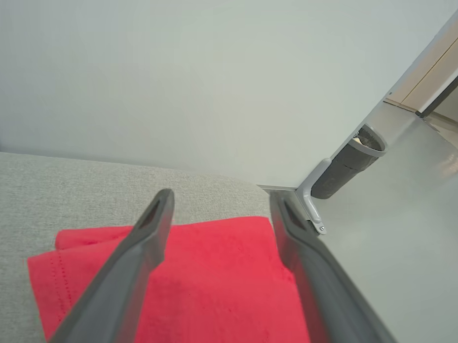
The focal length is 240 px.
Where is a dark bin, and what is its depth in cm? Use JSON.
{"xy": [361, 153], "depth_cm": 86.9}
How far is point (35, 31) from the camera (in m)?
0.40
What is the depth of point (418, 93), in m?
2.90
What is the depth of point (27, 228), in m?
0.21
